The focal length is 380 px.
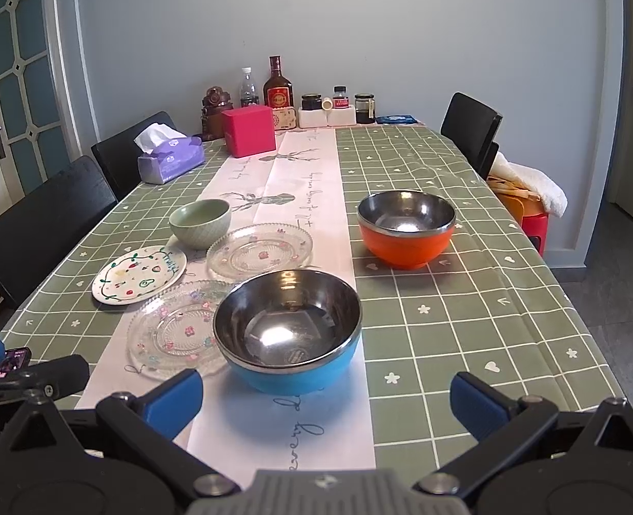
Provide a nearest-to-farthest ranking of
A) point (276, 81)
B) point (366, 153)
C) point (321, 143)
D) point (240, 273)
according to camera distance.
point (240, 273) < point (366, 153) < point (321, 143) < point (276, 81)

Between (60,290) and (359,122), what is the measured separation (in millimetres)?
1035

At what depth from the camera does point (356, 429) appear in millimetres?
291

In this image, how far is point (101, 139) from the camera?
135.2 centimetres

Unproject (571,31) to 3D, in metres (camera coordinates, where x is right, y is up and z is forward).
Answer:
(0.950, 0.884, 1.032)

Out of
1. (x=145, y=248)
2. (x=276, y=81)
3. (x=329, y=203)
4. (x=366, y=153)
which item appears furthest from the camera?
(x=276, y=81)

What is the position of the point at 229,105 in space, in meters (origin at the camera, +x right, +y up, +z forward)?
(-0.293, 0.513, 1.206)

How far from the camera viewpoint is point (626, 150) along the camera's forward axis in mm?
2074

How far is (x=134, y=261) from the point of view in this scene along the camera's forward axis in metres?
0.548

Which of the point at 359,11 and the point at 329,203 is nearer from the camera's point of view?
the point at 329,203

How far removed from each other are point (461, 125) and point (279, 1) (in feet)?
2.400

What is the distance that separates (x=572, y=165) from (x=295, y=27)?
121.1 cm

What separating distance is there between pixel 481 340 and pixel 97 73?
155.6 centimetres

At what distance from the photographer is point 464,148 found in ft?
3.012

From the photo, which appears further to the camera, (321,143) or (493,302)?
(321,143)

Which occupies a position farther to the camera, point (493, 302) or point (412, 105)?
point (412, 105)

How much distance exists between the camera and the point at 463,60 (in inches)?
45.64

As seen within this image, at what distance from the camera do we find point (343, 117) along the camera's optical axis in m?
1.206

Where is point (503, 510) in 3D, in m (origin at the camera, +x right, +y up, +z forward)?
(0.028, -0.038, 0.044)

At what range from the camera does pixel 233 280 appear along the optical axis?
1.600 feet

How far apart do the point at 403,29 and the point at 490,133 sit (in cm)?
62.7

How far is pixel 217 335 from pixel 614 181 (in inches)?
121.68

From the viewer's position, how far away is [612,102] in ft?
3.703
